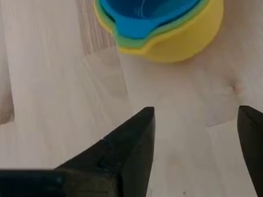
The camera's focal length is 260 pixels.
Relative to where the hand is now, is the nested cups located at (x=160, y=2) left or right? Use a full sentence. To reach the nested cups located at (x=160, y=2), the hand has to go left.
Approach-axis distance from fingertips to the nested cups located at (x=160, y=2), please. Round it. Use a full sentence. Along where the gripper points, the separation between its tips and the nested cups located at (x=160, y=2) is 9 cm.
